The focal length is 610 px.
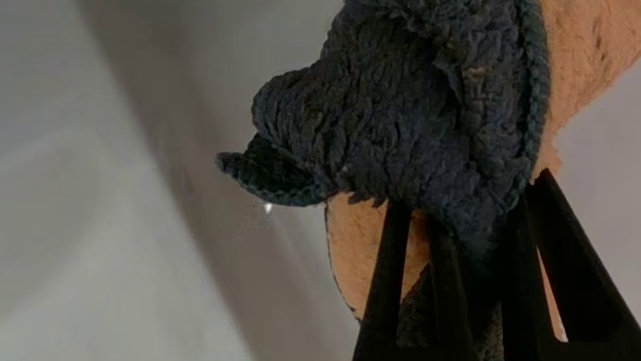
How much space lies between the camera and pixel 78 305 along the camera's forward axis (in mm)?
381

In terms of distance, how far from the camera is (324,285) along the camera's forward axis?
0.300 metres

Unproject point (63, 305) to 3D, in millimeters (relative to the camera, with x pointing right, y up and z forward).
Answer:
(-147, -73, 386)

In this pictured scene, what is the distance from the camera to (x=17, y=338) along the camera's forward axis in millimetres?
406

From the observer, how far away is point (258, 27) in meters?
0.289

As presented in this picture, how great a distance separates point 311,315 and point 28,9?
0.575ft

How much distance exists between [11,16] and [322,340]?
0.190 m

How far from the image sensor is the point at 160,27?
0.305 meters

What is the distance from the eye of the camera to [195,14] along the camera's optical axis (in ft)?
0.981

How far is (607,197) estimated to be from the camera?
9.55 inches

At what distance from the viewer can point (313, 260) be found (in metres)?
0.292

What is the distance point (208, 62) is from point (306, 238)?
95 mm

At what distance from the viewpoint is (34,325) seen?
1.310 feet

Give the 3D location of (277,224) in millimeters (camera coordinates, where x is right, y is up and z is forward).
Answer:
(-19, -21, 300)

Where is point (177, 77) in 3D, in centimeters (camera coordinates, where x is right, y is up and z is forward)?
(-6.6, 4.9, 30.4)
